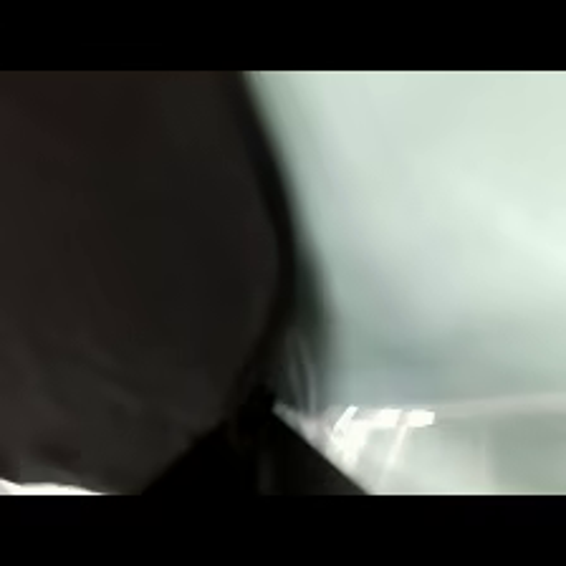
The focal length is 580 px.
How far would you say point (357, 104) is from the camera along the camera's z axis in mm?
120

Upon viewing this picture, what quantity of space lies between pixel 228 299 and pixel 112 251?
0.041 meters

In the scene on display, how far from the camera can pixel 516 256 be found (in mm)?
119

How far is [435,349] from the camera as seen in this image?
143 millimetres

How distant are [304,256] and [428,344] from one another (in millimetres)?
38

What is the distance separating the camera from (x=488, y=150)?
0.362 ft

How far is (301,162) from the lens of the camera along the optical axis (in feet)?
0.444

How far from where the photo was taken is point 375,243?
0.447ft

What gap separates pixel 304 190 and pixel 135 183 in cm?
5.1

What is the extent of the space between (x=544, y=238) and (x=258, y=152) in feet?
0.215

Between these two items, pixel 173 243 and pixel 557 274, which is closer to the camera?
pixel 557 274

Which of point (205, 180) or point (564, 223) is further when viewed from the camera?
point (205, 180)

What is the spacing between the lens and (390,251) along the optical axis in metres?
0.135

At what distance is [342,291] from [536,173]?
0.179 feet

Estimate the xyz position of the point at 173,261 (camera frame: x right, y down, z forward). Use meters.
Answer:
(-0.021, -0.016, 0.171)

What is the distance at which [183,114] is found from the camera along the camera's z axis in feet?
0.474

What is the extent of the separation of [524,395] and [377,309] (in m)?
0.039

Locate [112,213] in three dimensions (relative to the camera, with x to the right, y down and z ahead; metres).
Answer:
(-0.039, -0.030, 0.172)

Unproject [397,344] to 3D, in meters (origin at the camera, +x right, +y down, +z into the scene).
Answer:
(0.039, 0.008, 0.149)

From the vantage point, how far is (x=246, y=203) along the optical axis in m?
0.149

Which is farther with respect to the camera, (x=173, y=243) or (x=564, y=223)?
(x=173, y=243)
